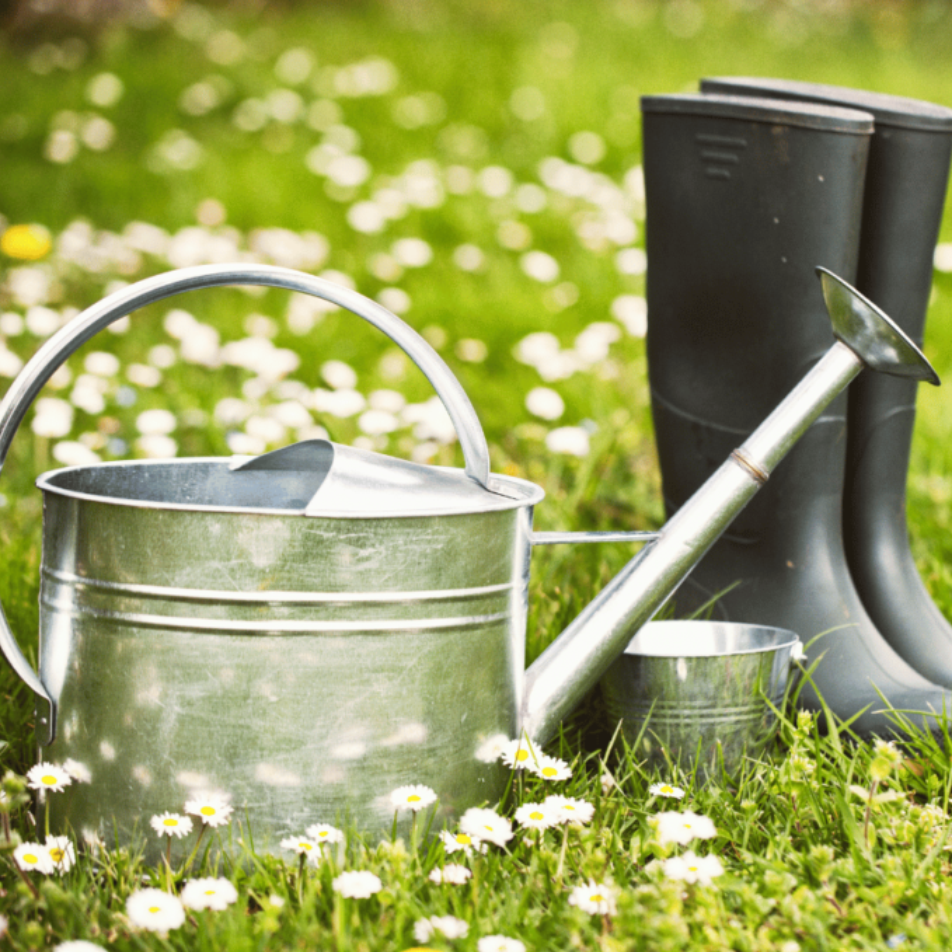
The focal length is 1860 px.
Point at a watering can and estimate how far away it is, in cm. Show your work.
Position in the image: (325, 595)
Opposite edges: (17, 673), (935, 379)
Span in pixels = √((935 − 17)² + (673 − 379)²) = 964 px
Real span ≈ 50.4 cm
Depth = focal length × real span ÷ span in pixels = 1860 × 50.4 ÷ 964 = 97.2 cm
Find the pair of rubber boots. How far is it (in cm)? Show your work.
Position in the image: (756, 349)
Opposite edges: (745, 79), (889, 733)
Span in pixels = √((889 − 745)² + (733 − 79)²) = 670 px
Real span ≈ 43.4 cm
Depth = focal length × real span ÷ span in pixels = 1860 × 43.4 ÷ 670 = 120.5 cm
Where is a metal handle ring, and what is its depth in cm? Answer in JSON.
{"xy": [126, 307], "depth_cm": 97.9}
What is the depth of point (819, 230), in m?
1.175
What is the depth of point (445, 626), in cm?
98.6
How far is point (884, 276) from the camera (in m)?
1.250
